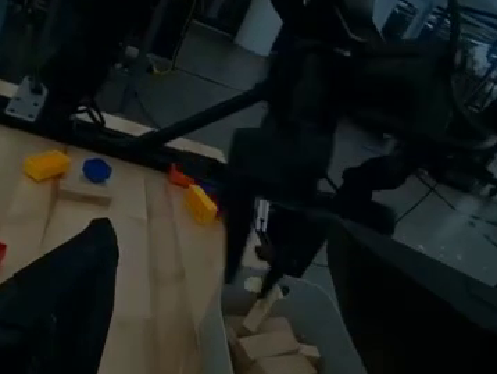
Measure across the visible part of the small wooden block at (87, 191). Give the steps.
Physical span ≈ 7.5 cm
Edges: (58, 187), (111, 196)
Span in the image = √((111 - 58)² + (196 - 187)²) = 54 px
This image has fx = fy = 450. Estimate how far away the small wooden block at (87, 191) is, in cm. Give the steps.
Depth = focal length × physical span / span in the image = 450 × 7.5 / 54 = 62.5 cm
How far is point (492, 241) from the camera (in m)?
3.64
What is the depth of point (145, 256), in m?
0.58
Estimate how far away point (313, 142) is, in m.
0.35
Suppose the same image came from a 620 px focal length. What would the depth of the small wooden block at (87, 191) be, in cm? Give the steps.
Depth = focal length × physical span / span in the image = 620 × 7.5 / 54 = 86.1 cm
